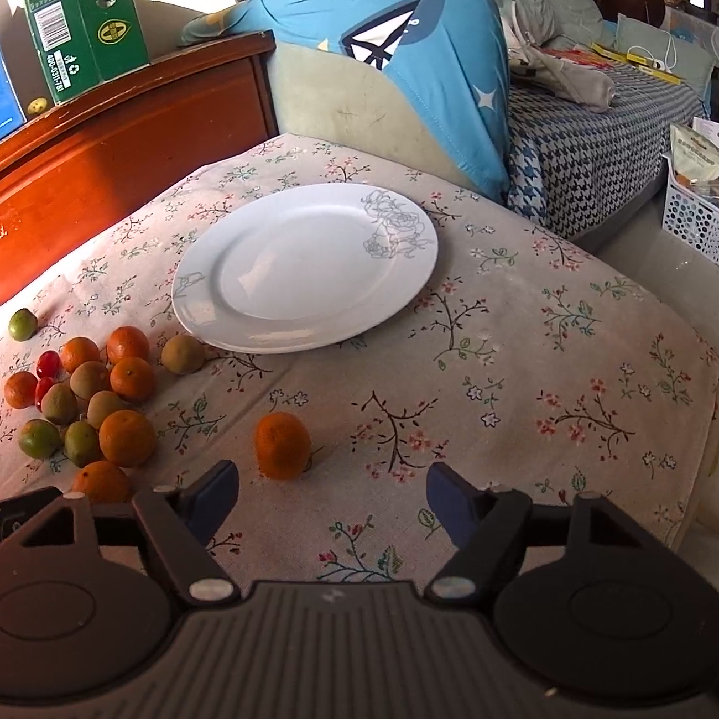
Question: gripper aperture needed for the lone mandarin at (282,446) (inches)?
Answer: 1.1 inches

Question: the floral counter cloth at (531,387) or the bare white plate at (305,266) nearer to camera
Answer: the floral counter cloth

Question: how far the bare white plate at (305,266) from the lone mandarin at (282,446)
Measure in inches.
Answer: 6.4 inches

